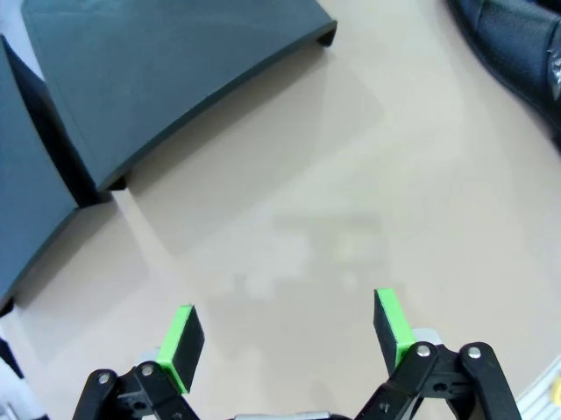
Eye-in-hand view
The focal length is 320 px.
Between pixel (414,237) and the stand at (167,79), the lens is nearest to the stand at (167,79).
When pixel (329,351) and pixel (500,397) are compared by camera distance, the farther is pixel (329,351).
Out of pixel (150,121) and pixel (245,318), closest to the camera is pixel (150,121).
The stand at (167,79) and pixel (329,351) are 239 millimetres apart.
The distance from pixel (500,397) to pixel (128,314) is 288 millimetres.
